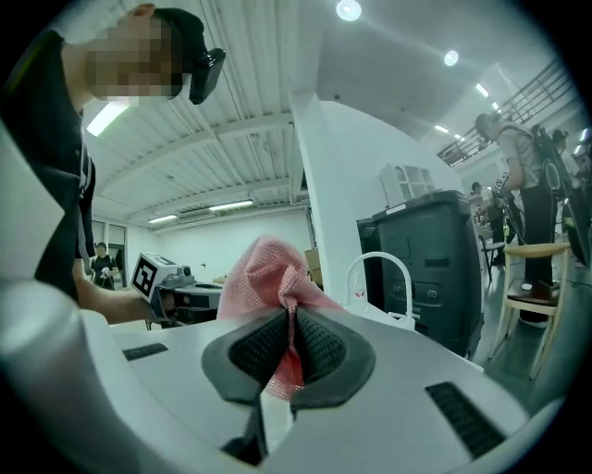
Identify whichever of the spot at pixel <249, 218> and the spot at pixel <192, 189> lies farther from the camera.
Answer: the spot at pixel <249, 218>
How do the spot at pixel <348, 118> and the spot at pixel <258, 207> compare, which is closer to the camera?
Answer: the spot at pixel <348, 118>
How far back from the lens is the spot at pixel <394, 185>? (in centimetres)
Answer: approx. 175 centimetres
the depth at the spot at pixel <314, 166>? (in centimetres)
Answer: approx. 91 centimetres
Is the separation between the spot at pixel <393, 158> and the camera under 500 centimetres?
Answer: yes
